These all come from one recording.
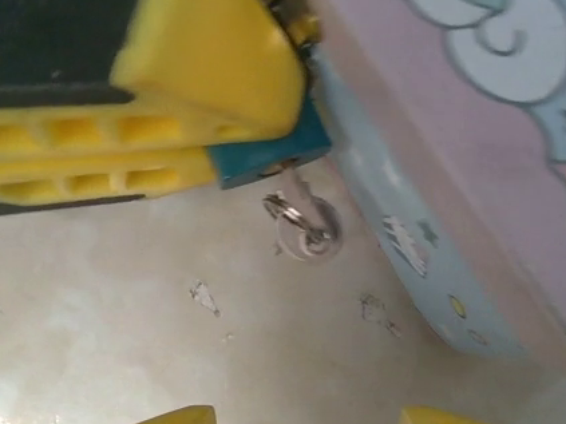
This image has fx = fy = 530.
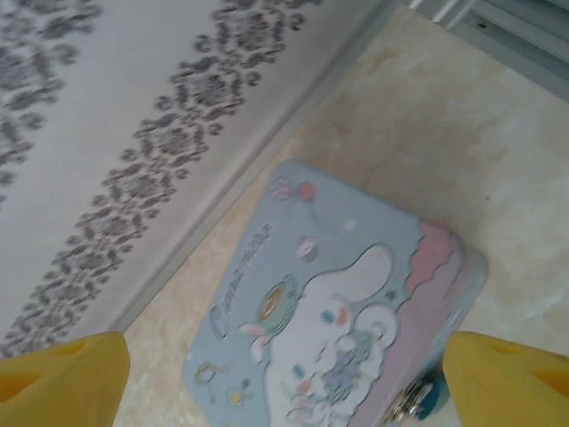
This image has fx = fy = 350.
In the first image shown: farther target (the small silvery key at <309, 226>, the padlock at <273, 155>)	the small silvery key
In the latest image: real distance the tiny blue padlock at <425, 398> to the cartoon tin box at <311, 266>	0.097 m
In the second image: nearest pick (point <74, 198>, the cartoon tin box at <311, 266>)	the cartoon tin box at <311, 266>
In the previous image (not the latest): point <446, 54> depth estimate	0.076 m
